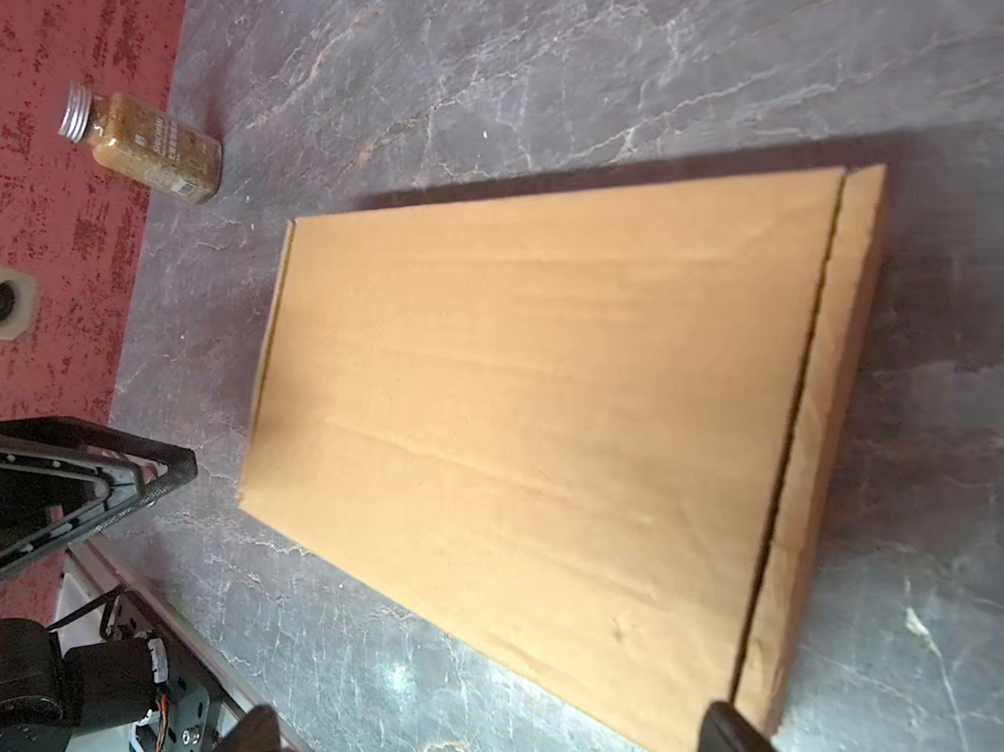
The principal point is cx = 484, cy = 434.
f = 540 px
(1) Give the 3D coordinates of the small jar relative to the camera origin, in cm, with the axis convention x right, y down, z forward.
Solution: (-28.2, -22.4, 44.7)
